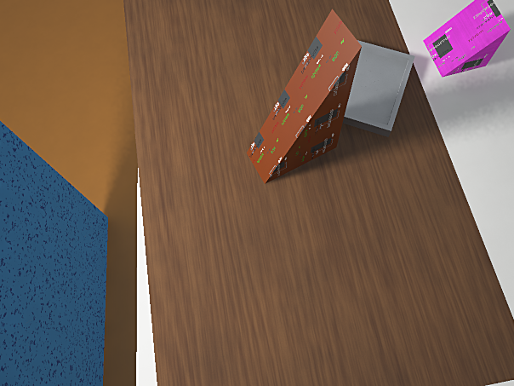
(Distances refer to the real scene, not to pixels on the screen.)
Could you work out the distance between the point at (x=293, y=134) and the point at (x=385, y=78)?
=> 6.3 in.
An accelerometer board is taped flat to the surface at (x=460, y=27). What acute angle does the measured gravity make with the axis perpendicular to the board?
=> 48°.
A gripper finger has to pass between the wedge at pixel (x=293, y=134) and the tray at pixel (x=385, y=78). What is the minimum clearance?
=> 0.2 in.
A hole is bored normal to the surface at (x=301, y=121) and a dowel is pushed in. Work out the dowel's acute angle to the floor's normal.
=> 62°.
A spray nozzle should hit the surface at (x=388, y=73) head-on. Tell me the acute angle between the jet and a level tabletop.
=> 90°.
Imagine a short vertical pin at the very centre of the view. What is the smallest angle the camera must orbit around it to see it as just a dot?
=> 22°.
